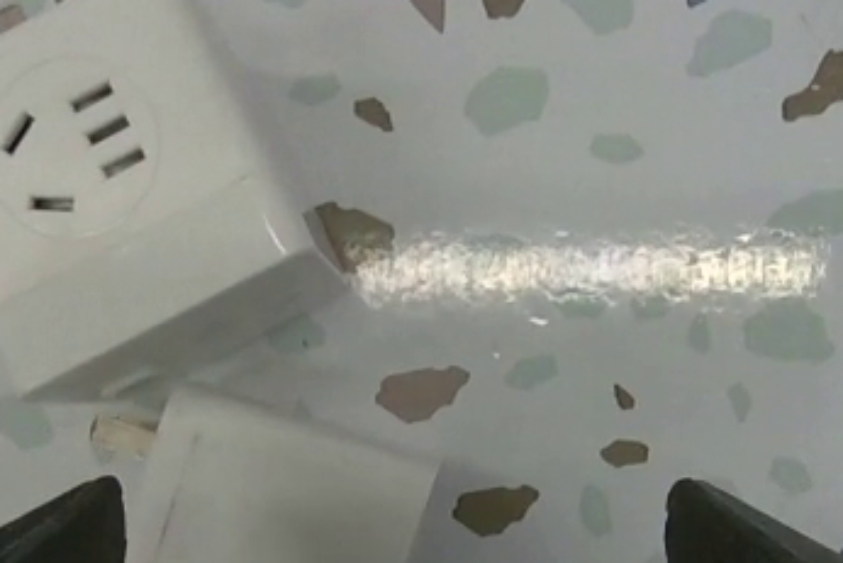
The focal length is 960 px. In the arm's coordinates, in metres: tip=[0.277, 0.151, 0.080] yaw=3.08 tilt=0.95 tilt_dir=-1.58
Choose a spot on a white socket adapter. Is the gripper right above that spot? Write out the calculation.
White socket adapter: at (108, 186)
Spot straight below the gripper: (411, 496)
Offset right in the picture: about -0.048 m
Offset up in the picture: about 0.053 m
Picture right, in the arm's axes = (cos(yaw), sin(yaw)) = (cos(3.08), sin(3.08)) = (-0.998, 0.062)
Picture up, in the arm's axes = (-sin(yaw), cos(yaw)) = (-0.062, -0.998)
Move = offset right * picture right + offset up * picture up = -0.048 * (-0.998, 0.062) + 0.053 * (-0.062, -0.998) = (0.045, -0.056) m
Target = tip + move = (0.277, 0.151) + (0.045, -0.056) = (0.322, 0.095) m
Distance to move = sqrt(0.045^2 + (-0.056)^2) = 0.072 m
Lined up (within 0.02 m)? 0.072 >= 0.02, so no
